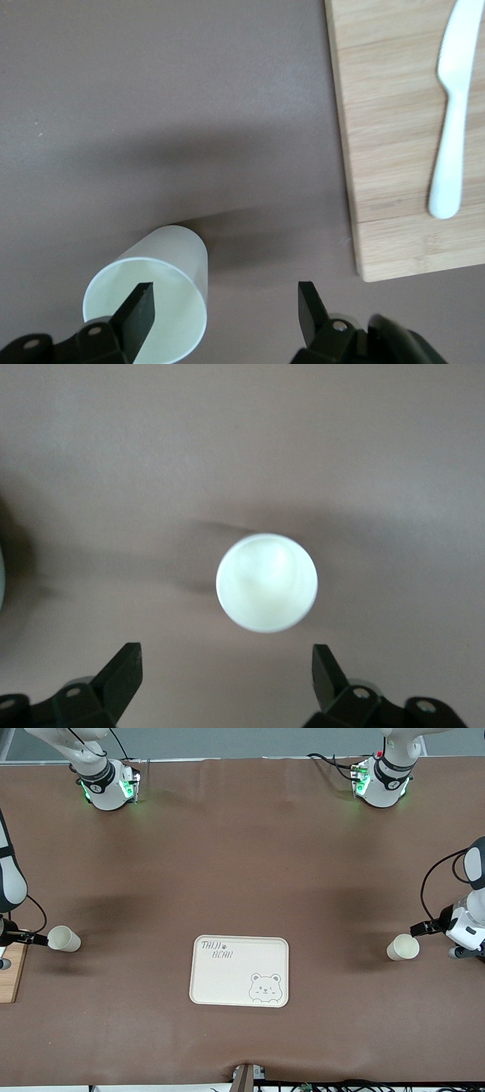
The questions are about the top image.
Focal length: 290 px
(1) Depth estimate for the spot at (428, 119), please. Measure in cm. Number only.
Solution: 21
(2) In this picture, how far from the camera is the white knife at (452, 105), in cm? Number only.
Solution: 21
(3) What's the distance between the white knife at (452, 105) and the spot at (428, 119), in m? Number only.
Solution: 0.02
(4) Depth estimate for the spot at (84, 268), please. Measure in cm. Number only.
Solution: 26
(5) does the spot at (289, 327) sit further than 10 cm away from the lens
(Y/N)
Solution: Y
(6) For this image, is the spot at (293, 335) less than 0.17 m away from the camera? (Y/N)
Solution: N
